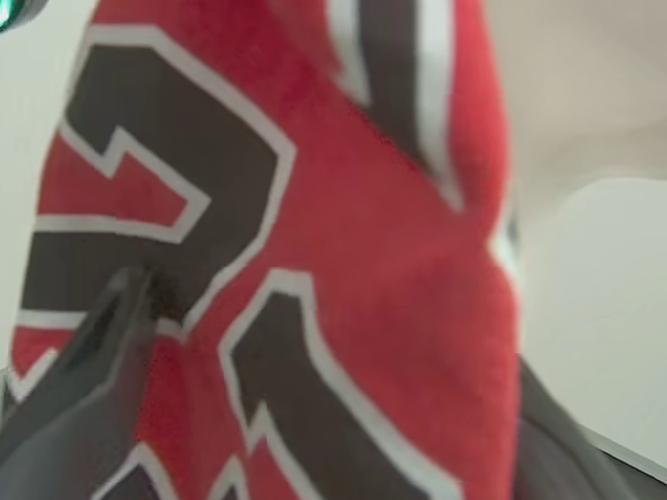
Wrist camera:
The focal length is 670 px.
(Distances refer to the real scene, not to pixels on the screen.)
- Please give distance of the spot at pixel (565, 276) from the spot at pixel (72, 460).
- 80.4 cm
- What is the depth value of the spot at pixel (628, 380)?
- 80.5 cm
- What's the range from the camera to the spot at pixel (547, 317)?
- 84.5 cm
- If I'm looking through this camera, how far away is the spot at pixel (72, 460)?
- 7.3 cm
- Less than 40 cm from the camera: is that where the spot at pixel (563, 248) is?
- no
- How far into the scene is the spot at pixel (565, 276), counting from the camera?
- 81.7 cm
